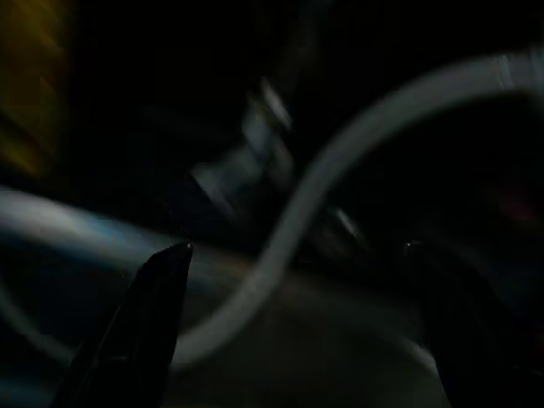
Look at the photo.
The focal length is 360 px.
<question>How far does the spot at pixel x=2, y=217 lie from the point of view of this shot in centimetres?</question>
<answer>27.6</answer>
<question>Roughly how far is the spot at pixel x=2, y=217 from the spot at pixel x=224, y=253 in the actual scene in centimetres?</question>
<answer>17.4</answer>
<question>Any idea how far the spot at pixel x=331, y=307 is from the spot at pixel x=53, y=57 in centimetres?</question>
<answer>30.2</answer>
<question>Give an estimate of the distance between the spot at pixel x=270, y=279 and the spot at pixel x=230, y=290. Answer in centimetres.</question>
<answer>3.7</answer>
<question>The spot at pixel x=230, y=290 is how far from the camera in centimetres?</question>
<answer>31.3</answer>
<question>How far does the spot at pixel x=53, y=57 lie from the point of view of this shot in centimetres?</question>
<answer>27.0</answer>
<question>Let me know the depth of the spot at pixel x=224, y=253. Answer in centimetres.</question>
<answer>31.6</answer>
